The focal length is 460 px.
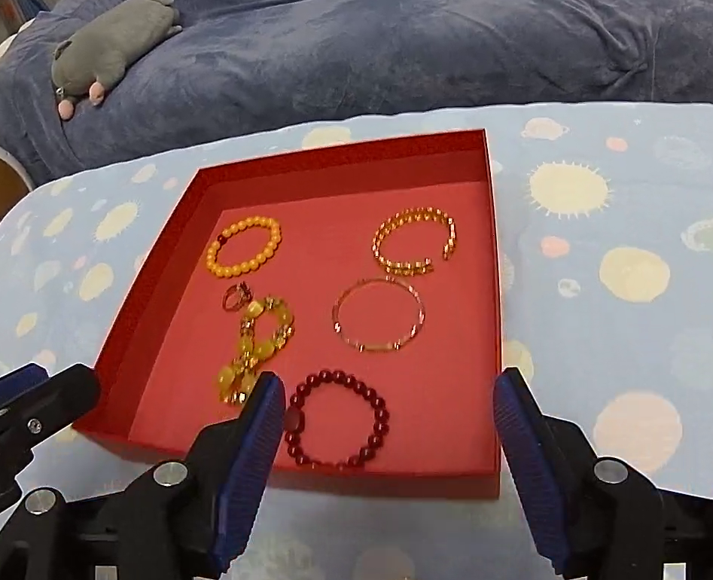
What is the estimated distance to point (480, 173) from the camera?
339 millimetres

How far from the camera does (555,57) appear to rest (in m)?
0.70

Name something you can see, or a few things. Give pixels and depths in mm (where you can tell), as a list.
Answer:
- yellow bead bracelet [257,345]
- dark red bead bracelet [338,420]
- red tray [138,303]: 307 mm

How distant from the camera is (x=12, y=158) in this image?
104.0 cm

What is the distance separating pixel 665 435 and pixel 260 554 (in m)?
0.22

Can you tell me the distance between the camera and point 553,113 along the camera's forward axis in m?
0.38

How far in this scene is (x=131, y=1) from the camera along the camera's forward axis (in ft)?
3.52

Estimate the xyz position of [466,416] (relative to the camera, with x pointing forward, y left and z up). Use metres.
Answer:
(0.233, -0.057, -0.066)

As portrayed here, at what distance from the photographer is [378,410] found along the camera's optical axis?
247mm

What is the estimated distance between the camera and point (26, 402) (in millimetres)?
134

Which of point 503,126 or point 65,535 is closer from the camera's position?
point 65,535

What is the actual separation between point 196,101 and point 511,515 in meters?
0.96

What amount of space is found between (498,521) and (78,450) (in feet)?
0.93

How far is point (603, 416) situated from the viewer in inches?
8.26

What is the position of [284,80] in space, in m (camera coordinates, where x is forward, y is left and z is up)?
(0.839, 0.144, 0.404)

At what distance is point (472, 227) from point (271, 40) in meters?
0.79

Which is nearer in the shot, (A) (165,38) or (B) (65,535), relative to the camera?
(B) (65,535)

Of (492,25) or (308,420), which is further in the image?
(492,25)
